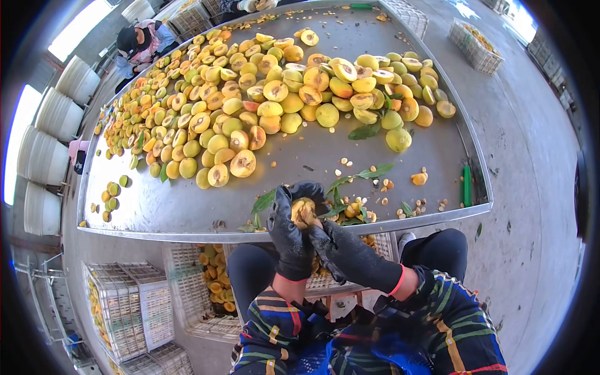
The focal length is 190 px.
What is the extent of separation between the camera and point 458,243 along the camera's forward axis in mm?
264

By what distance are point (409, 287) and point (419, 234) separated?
2.150ft

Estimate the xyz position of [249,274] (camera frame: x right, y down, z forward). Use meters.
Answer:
(-0.093, 0.154, 0.338)

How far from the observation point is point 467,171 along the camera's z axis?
36.0 cm

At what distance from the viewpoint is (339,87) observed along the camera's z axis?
1.341 feet

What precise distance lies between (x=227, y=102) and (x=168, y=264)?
671 mm

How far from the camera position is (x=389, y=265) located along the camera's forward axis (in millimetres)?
231

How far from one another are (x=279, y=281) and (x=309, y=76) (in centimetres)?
45.7

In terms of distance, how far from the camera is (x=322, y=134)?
0.472 m

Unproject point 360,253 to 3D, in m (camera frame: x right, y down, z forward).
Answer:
(0.083, 0.080, 0.239)

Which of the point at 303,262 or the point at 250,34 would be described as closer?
the point at 303,262

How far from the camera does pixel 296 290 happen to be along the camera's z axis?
28.9 centimetres

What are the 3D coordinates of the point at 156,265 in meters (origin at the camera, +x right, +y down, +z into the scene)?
(-0.955, 0.479, 0.961)

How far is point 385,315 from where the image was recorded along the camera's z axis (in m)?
0.252

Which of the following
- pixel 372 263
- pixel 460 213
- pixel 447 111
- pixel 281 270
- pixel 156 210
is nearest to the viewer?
pixel 372 263

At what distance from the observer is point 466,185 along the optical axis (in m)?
0.354

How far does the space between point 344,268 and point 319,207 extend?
0.359 ft

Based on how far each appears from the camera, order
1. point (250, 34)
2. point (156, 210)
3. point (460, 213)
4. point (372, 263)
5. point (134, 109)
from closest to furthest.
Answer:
point (372, 263), point (460, 213), point (156, 210), point (134, 109), point (250, 34)

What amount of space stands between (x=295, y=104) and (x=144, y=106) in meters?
0.775

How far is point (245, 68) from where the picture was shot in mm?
514

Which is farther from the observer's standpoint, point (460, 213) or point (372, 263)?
point (460, 213)

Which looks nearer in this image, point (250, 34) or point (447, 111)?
point (447, 111)

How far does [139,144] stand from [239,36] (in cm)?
72.2
